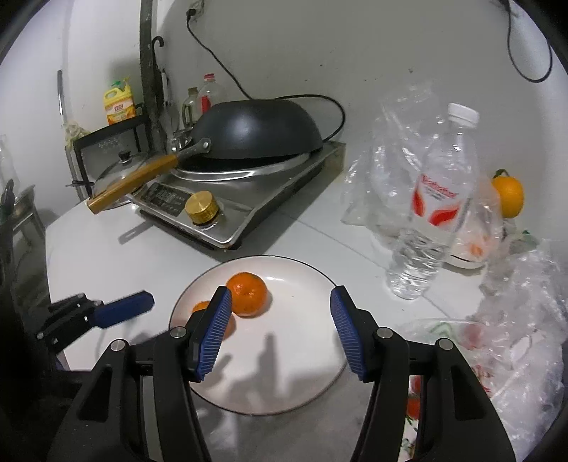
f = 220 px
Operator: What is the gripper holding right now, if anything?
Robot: Nothing
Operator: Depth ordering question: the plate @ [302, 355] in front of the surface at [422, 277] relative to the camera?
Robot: Yes
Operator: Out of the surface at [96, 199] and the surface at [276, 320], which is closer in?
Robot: The surface at [276, 320]
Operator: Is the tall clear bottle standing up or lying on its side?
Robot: The clear bottle is standing upright.
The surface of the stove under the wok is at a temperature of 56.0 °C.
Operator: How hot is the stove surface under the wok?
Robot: 56.0 °C
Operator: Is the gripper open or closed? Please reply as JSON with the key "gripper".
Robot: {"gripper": "open"}
